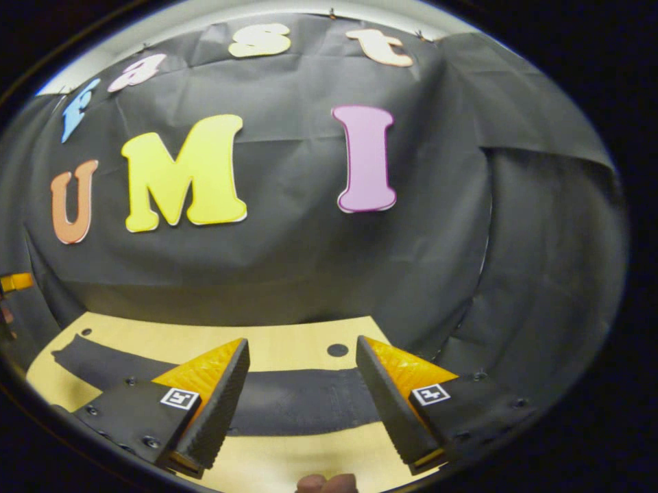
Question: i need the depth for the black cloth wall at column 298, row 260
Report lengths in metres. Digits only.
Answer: 0.529

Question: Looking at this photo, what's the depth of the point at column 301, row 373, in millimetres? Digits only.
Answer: 424

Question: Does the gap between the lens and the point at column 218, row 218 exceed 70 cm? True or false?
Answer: false

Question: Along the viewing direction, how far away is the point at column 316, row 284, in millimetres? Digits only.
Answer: 568

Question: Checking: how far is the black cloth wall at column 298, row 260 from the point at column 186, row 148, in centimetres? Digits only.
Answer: 42.3

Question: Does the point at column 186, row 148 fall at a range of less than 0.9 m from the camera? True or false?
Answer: true

